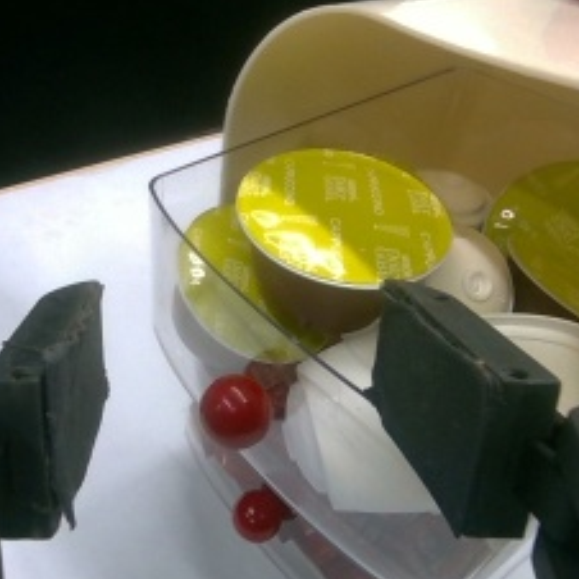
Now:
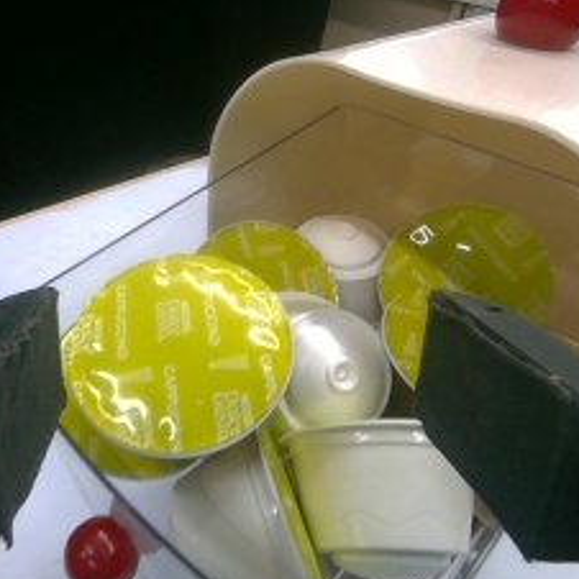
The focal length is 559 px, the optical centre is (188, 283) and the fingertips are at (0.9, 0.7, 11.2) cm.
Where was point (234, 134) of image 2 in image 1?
[257, 93]
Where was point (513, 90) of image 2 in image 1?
out of view
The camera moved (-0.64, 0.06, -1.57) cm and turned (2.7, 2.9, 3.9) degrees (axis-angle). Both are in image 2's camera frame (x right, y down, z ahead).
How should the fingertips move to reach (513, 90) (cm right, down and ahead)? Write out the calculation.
Match in image 1: out of view, so can't triangulate
Depth by eye ~ 13.0 cm
Right of the camera = (x - centre x) * depth / focal length = (513 - 188) * 13.0 / 559 = 7.6 cm
Down from the camera = (y - centre y) * depth / focal length = (90 - 283) * 13.0 / 559 = -4.5 cm
From the fingertips = (right, down, depth) - fingertips = (7.6, -4.5, 13.0) - (0.9, 0.7, 11.2) = (6.7, -5.2, 1.8) cm
Between the fingers? no
